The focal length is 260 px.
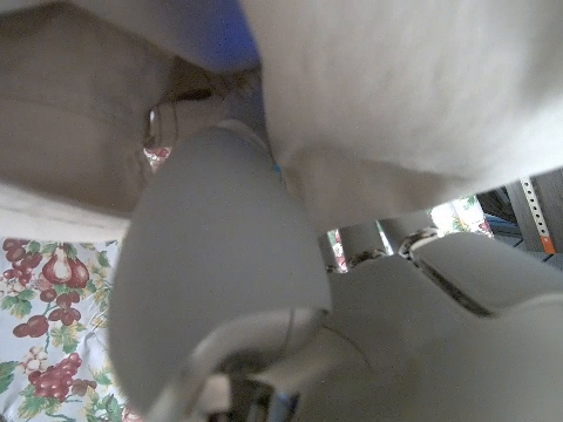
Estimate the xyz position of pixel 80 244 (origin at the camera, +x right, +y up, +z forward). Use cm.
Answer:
(-40.3, -6.2, 49.8)

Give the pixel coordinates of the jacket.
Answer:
(15, 107)

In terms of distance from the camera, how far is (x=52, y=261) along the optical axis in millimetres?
502

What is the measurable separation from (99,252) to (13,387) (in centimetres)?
30.2

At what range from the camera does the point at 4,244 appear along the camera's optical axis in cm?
47.6

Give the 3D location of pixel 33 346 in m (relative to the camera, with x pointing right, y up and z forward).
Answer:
(-0.511, -0.256, 0.501)

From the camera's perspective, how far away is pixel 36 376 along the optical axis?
500 millimetres

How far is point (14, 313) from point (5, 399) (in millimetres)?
152

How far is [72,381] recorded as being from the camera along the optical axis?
527 mm

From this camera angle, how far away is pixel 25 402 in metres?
0.487

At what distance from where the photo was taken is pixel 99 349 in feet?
1.797

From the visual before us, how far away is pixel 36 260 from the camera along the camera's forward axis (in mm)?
495

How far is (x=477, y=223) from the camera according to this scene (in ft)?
2.443
